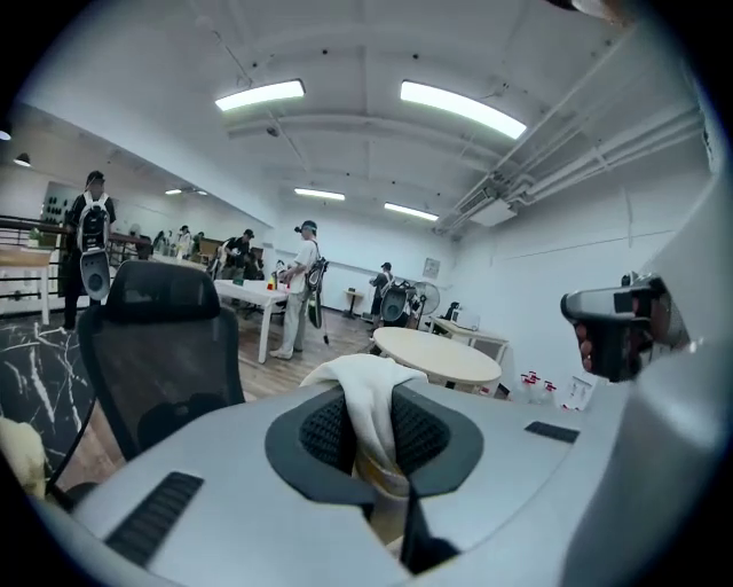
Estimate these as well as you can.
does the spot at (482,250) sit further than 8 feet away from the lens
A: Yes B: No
A
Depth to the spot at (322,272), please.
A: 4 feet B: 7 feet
B
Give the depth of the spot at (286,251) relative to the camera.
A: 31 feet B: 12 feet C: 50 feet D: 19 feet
D
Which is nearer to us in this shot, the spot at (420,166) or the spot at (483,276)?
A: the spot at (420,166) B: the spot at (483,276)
A
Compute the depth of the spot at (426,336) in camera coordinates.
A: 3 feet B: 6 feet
B
